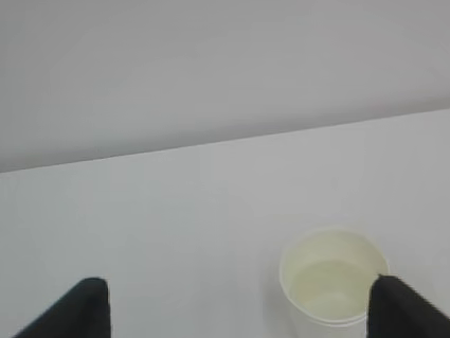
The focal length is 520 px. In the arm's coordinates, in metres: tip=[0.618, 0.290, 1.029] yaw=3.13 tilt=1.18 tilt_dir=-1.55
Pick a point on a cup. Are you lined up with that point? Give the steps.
Cup: pixel (334, 291)
Where the gripper would land, going straight down: below the image
Gap right in the image ≈ 0.061 m
Gap up in the image ≈ 0.175 m
Image right, in the arm's axes = (cos(yaw), sin(yaw)) = (cos(3.13), sin(3.13)) = (-1.000, 0.012)
Image up, in the arm's axes = (-sin(yaw), cos(yaw)) = (-0.012, -1.000)
Move = gap right × image right + gap up × image up = 0.061 × (-1.000, 0.012) + 0.175 × (-0.012, -1.000) = (-0.063, -0.174) m
New position = tip + move = (0.618, 0.290) + (-0.063, -0.174) = (0.555, 0.116) m
Length of the move = √((-0.063)² + (-0.174)²) = 0.185 m
Lined up (within 0.02 m)? 0.185 ≥ 0.02, so no
